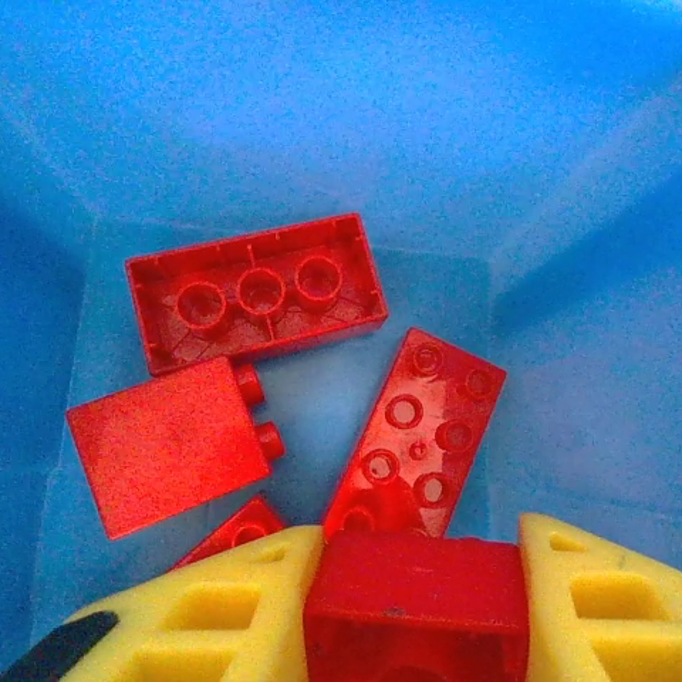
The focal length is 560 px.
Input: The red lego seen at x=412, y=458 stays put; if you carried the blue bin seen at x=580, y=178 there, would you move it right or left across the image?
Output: left
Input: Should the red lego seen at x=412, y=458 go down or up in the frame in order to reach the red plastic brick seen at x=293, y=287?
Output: up
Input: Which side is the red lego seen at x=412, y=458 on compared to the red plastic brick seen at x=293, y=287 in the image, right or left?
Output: right
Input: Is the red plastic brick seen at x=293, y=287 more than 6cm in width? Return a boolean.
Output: false
